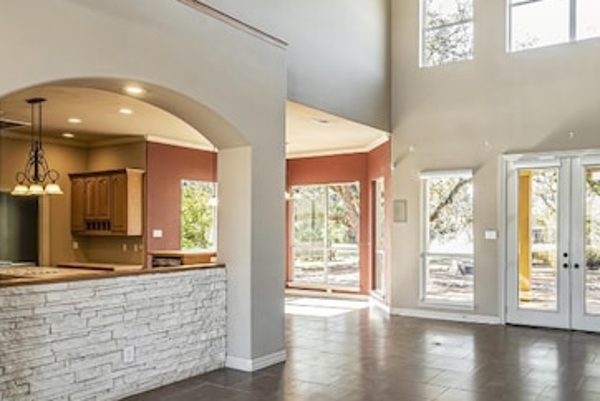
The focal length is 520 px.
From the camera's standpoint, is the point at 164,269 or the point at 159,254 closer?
the point at 164,269

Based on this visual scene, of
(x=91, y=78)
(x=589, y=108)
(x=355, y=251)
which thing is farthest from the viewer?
(x=355, y=251)

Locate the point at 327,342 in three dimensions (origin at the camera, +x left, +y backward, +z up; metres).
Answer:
(-0.36, -6.37, -1.76)

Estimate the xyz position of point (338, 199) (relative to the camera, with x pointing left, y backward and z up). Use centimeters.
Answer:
(-83, -1061, 0)

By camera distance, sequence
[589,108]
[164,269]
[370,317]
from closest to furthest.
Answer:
[164,269], [589,108], [370,317]

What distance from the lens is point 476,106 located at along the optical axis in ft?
24.6

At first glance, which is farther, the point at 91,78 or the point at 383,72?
the point at 383,72

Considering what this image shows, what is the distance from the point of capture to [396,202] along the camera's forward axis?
8.25 m

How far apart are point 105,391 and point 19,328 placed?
0.88 m

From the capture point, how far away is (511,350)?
18.4 feet

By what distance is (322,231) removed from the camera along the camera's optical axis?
1084 centimetres

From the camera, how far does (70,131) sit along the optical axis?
8.64 m

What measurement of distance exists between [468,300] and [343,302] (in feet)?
9.27

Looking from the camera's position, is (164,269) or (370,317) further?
(370,317)

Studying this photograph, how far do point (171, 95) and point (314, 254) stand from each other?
22.4 ft

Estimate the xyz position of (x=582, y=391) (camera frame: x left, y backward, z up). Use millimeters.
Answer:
(-2435, -4123, -1651)

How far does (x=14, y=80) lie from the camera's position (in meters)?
3.59

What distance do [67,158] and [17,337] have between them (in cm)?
634

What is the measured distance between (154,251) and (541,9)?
278 inches

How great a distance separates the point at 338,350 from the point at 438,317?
7.96ft

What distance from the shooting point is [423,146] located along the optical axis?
801 cm

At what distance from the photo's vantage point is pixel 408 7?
8.45 meters

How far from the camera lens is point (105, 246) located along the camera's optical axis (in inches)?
372
